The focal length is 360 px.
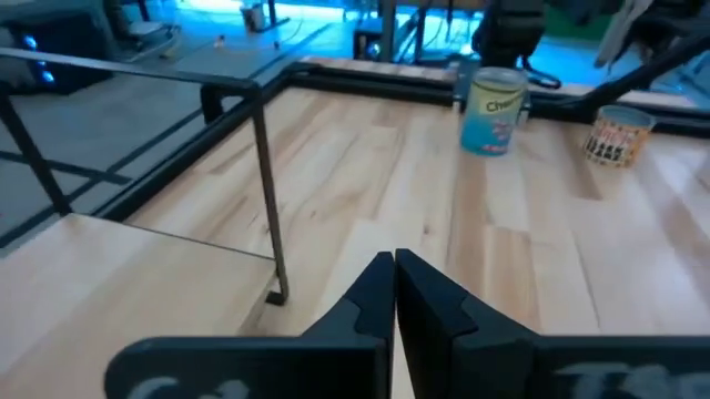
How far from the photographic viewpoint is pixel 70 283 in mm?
249

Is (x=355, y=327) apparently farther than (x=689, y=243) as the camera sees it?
No

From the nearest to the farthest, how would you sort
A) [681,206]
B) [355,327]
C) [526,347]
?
1. [526,347]
2. [355,327]
3. [681,206]

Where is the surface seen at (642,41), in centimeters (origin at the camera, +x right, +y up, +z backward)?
(201.6, 114.7, -252.1)

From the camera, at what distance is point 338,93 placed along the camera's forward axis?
641 mm

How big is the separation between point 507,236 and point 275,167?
28.1cm

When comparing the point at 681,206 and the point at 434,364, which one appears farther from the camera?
the point at 681,206

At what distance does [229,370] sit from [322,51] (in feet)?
11.454

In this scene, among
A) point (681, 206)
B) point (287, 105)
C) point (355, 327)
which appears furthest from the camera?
point (287, 105)

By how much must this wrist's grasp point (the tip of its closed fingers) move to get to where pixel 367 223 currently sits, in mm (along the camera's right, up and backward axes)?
(-1, -2, -264)

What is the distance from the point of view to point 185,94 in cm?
263.2

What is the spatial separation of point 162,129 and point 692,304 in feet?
8.188

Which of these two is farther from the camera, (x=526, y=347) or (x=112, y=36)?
(x=112, y=36)

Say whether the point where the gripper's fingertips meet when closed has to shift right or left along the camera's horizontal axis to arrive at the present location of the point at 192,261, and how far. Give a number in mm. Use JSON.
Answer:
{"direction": "left", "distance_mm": 134}

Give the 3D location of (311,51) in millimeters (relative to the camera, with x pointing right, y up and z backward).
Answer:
(-428, 1369, -3234)

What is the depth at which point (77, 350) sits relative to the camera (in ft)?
0.691

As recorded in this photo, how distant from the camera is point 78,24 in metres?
2.585

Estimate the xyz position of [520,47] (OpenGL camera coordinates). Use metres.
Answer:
(0.242, 0.233, -0.531)

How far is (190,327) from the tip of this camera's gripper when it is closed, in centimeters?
17.4

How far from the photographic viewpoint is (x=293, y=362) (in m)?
0.036

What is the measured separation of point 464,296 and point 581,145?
21.25 inches

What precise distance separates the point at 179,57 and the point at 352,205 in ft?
11.431

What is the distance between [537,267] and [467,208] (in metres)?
0.096

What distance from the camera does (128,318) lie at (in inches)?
8.99

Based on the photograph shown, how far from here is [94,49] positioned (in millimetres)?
2732

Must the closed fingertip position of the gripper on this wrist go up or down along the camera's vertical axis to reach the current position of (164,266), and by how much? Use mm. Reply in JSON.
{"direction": "down", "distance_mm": 28}

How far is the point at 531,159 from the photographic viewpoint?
481mm
